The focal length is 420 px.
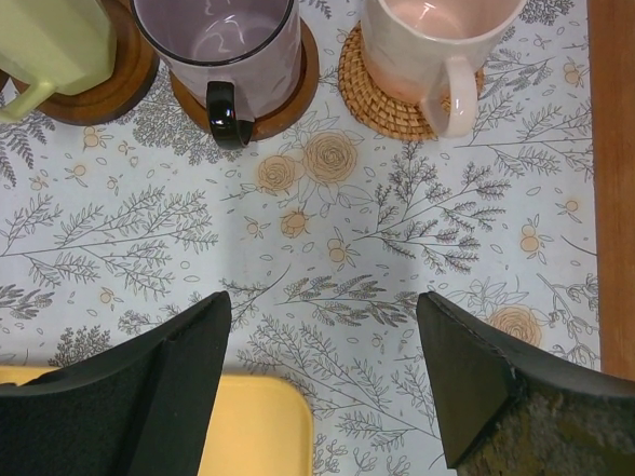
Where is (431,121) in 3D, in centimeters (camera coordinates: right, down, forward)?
(7.2, -7.3, 26.7)

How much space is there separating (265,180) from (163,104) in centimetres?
9.7

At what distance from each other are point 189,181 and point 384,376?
198mm

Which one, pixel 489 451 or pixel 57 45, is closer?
pixel 489 451

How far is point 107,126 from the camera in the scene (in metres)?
0.319

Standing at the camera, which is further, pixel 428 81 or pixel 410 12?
pixel 410 12

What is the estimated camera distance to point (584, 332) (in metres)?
0.292

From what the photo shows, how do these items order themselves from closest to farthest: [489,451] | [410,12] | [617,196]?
[489,451] < [617,196] < [410,12]

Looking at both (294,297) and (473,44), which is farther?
(294,297)

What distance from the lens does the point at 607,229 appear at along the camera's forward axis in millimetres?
288

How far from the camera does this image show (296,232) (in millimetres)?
306

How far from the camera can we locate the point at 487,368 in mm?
86

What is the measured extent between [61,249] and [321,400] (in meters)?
0.218

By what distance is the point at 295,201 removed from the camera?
0.309m

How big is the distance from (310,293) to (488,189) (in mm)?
150

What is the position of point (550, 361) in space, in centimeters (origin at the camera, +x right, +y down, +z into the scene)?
(4.8, 2.5, 8.4)

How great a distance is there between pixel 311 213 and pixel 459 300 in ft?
0.402

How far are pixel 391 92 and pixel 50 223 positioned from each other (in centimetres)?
26.5

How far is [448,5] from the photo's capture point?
29.1cm

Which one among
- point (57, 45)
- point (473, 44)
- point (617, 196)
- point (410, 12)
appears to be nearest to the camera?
point (473, 44)

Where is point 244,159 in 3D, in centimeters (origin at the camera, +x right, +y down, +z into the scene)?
(-5.3, -5.8, 31.3)

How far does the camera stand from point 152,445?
3.30 inches

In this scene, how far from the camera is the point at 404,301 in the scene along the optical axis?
0.298m
